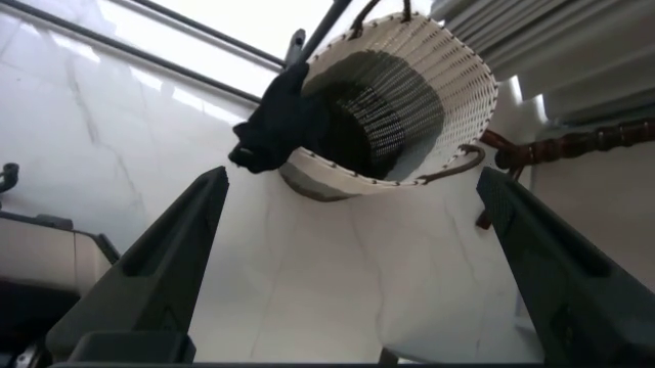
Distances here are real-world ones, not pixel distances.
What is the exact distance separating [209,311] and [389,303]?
0.585 m

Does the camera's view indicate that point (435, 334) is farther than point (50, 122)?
Yes

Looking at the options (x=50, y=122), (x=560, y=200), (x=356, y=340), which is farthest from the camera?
(x=560, y=200)

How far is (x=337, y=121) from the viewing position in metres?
1.089

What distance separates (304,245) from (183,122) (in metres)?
0.512

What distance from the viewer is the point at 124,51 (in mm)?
890

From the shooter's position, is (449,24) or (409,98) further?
(449,24)

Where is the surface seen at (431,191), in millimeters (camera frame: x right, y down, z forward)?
(420, 36, 1289)

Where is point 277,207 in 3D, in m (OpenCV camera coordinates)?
(-0.142, 0.075, 1.021)

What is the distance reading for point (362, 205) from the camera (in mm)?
1147

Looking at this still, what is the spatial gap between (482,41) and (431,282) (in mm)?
908

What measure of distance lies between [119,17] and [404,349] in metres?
1.342

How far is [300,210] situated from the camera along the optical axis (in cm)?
105.0

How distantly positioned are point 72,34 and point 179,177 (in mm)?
459

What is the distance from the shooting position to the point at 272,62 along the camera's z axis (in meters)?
1.046

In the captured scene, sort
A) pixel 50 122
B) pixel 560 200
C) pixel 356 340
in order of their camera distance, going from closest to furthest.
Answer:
1. pixel 50 122
2. pixel 356 340
3. pixel 560 200

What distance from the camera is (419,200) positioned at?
4.136ft

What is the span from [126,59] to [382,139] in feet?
2.577

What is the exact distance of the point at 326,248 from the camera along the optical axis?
1064 millimetres

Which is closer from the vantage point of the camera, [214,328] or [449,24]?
[214,328]

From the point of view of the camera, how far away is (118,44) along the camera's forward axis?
2.888ft

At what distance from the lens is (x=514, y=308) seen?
1.332m

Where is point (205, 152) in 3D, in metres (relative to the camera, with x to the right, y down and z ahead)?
(-0.344, -0.086, 0.958)
